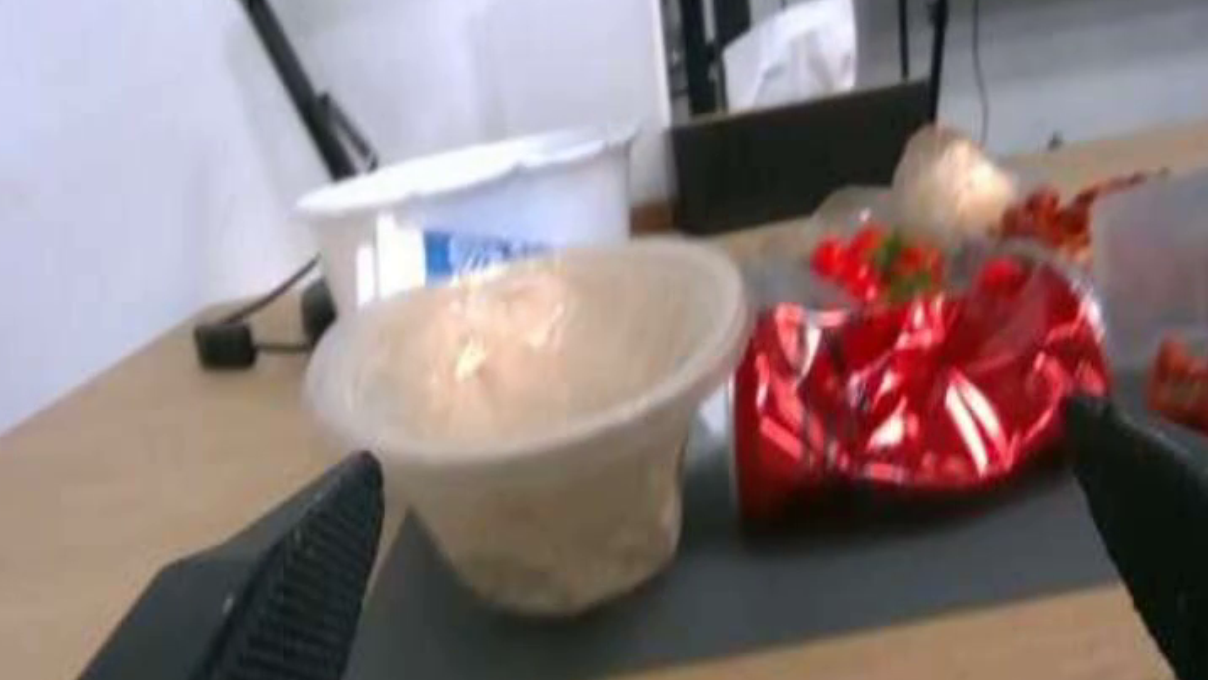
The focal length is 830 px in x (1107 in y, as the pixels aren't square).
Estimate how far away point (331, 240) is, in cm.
45.9
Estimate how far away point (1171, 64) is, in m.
2.87
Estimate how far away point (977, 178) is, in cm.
52.6
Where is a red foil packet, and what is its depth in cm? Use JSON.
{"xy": [932, 397], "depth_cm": 27.2}
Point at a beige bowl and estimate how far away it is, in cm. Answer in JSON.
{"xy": [522, 397], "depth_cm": 34.2}
